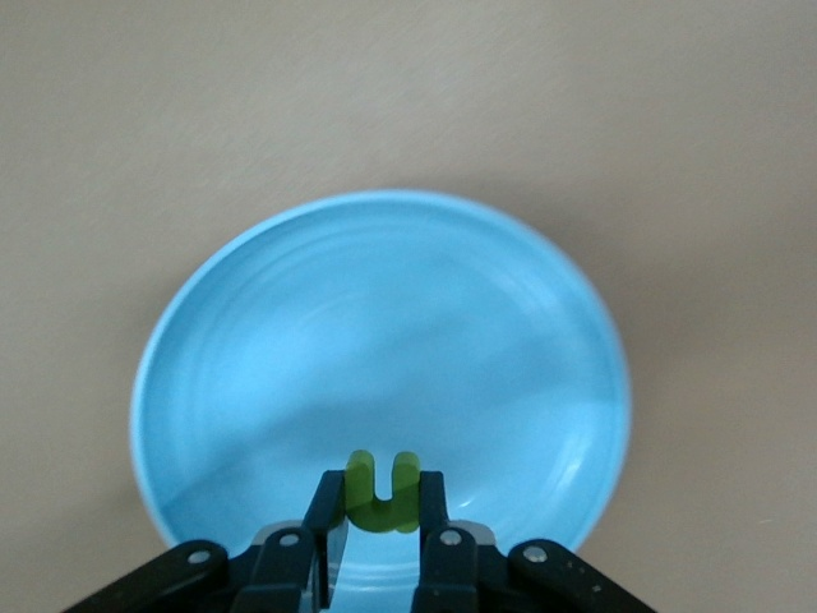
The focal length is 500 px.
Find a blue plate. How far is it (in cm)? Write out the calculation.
Pixel: (381, 322)
Endpoints: (139, 373), (625, 369)
Span in pixels = sqrt((625 - 139)**2 + (373 - 369)**2) = 486 px
Actual span ~ 18.8 cm
Distance = focal length * actual span / span in pixels = 500 * 18.8 / 486 = 19.3 cm
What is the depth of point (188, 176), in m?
0.190
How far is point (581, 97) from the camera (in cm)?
19.8
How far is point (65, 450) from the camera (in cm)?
20.9
